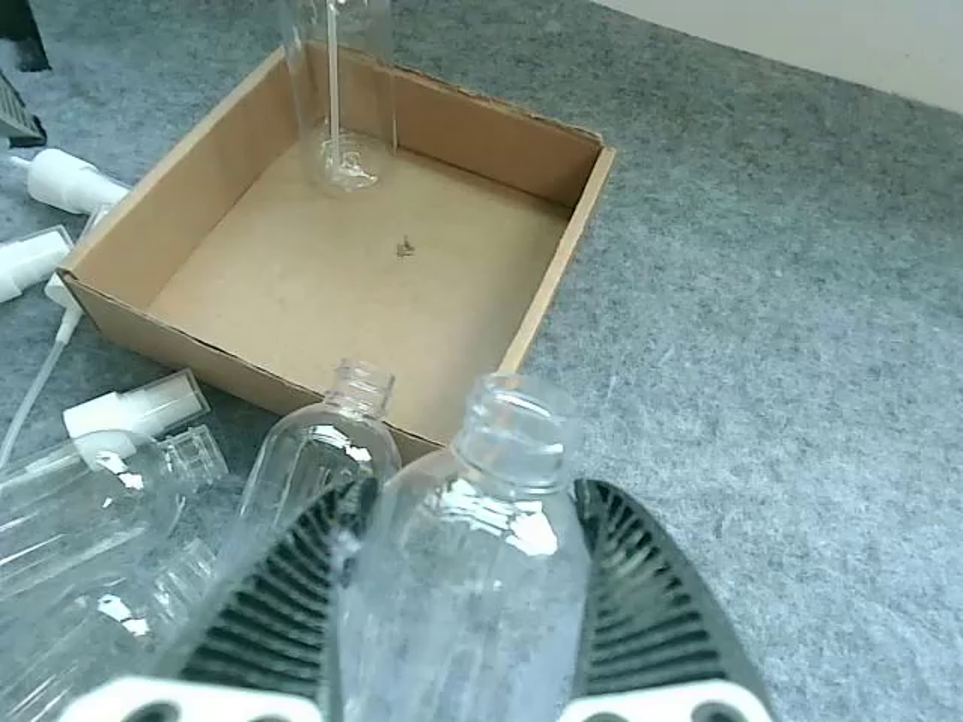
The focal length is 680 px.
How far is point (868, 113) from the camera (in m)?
0.38
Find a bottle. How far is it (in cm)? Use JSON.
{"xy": [88, 504], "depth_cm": 22.5}
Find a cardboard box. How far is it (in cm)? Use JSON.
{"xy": [243, 277], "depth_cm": 27.9}
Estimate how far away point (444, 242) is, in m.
0.30
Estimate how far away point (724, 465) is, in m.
0.26
